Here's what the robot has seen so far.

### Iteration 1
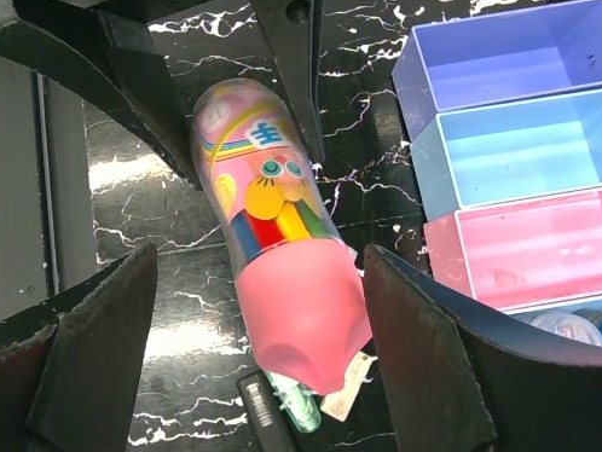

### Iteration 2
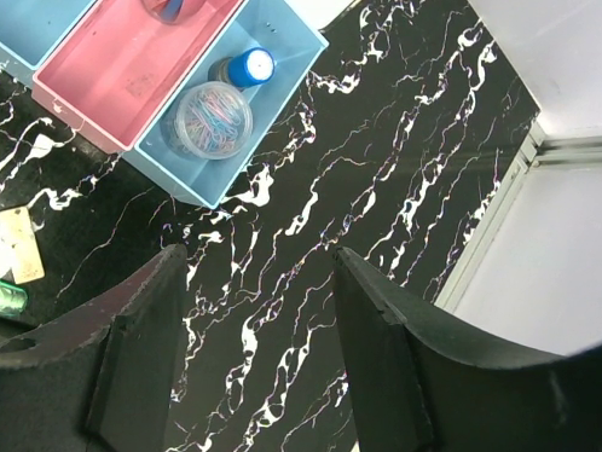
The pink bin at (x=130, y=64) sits 287 mm from the gripper's fingertips.
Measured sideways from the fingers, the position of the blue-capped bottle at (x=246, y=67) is 10 mm to the left.
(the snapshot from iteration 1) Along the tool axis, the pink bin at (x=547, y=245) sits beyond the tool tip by 144 mm.
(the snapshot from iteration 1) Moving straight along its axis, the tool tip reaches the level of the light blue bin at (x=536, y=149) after 220 mm.
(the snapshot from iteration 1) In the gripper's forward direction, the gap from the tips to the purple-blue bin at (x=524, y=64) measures 292 mm.
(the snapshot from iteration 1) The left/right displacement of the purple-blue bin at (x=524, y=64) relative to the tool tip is 246 mm to the right.
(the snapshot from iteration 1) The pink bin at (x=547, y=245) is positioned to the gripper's right.
